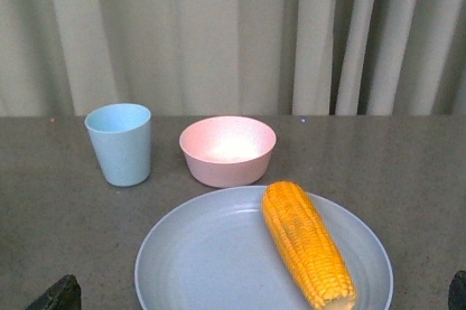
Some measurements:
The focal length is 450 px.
depth of the corn at 306,249 = 0.384 m
the corn at 306,249 lateral position vs fingertips = right 0.060 m
